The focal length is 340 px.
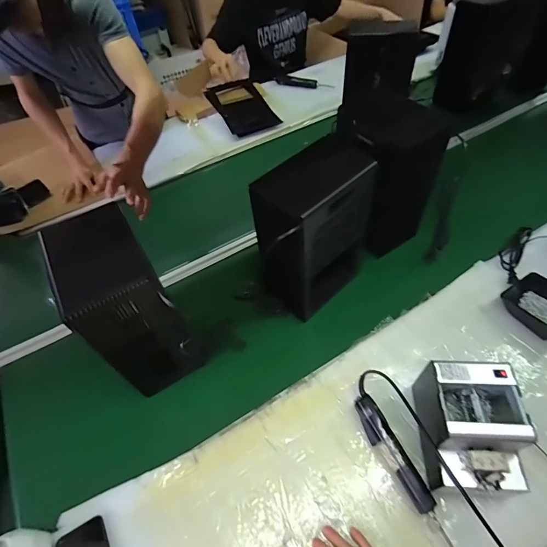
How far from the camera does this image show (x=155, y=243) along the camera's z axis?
993mm

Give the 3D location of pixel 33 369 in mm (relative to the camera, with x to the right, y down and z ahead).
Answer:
(-532, 213, 763)

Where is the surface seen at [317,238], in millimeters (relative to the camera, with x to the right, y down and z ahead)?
(79, -63, 627)

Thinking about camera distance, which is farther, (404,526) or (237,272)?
(237,272)

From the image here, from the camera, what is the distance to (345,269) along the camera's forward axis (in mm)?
854

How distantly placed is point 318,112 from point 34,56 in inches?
37.53

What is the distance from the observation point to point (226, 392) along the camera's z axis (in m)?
0.862

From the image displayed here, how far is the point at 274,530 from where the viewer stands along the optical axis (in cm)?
57.6

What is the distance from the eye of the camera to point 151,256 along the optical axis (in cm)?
99.6

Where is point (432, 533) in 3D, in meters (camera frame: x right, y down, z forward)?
(0.258, 0.420, 0.557)

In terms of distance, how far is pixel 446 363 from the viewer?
57.9 centimetres

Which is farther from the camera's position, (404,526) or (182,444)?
(182,444)

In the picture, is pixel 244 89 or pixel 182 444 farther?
pixel 244 89

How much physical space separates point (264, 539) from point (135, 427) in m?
0.336

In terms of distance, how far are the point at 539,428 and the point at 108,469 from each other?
2.687ft

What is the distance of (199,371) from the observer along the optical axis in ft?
2.755

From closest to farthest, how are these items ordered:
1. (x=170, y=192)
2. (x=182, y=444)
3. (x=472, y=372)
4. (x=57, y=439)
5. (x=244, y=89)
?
1. (x=472, y=372)
2. (x=57, y=439)
3. (x=182, y=444)
4. (x=170, y=192)
5. (x=244, y=89)

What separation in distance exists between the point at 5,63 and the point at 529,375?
5.149 feet

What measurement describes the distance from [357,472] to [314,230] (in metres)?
0.437

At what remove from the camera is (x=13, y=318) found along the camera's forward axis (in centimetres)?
95.2

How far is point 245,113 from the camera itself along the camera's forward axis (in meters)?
1.423

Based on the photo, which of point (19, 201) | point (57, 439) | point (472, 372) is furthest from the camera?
point (19, 201)

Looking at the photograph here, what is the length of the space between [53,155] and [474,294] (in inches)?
54.11
